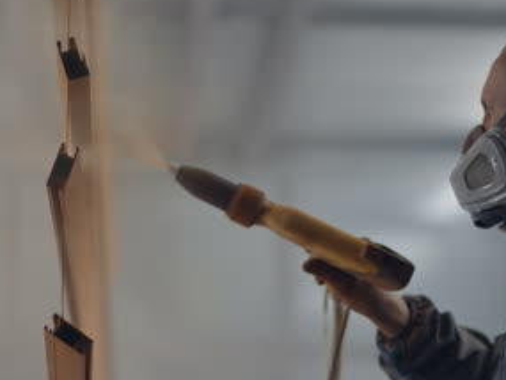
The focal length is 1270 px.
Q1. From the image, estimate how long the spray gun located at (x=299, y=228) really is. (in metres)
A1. 0.31

